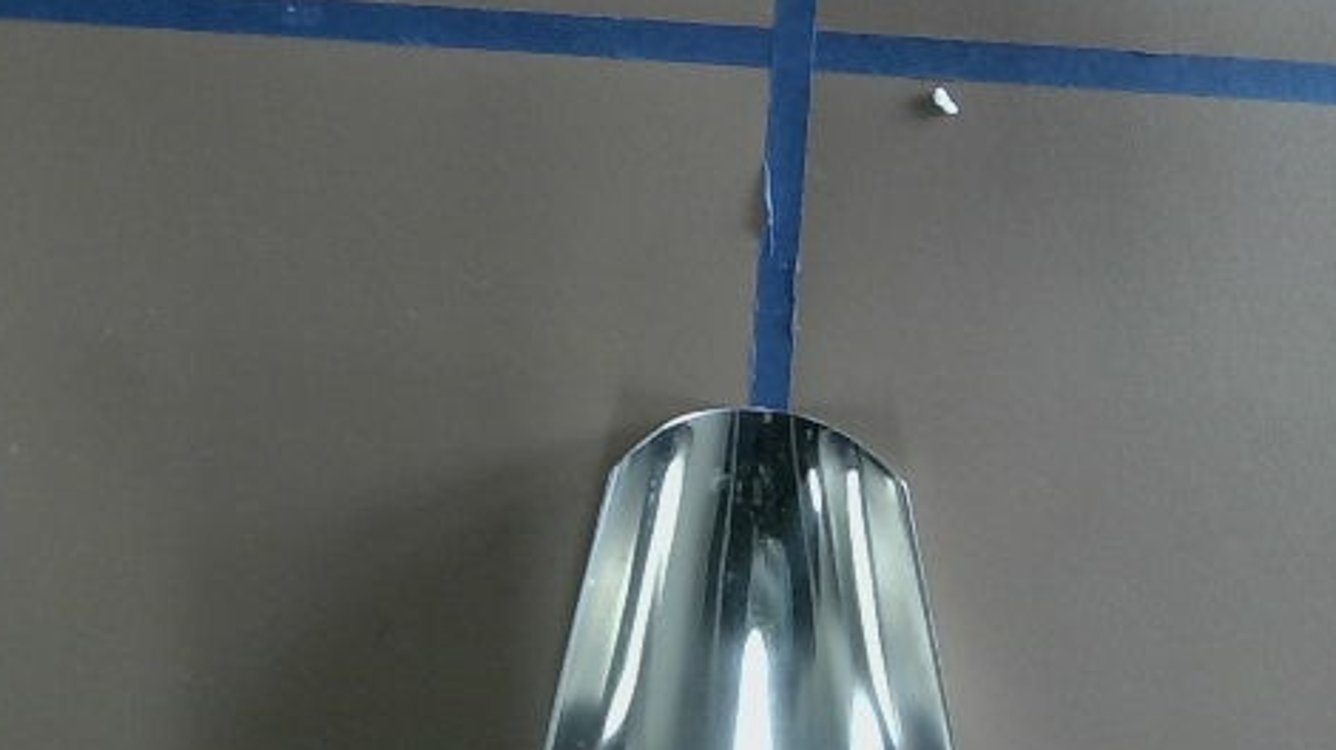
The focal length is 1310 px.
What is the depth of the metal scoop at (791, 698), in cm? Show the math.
True span ≈ 9.0 cm
Edge pixels: (558, 698), (942, 698)
Span in the image = 942 - 558 = 384 px
Depth = focal length × true span / span in the image = 1310 × 9.0 / 384 = 30.7 cm
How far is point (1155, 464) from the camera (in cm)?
32.7
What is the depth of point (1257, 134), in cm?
32.6
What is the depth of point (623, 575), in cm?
30.4
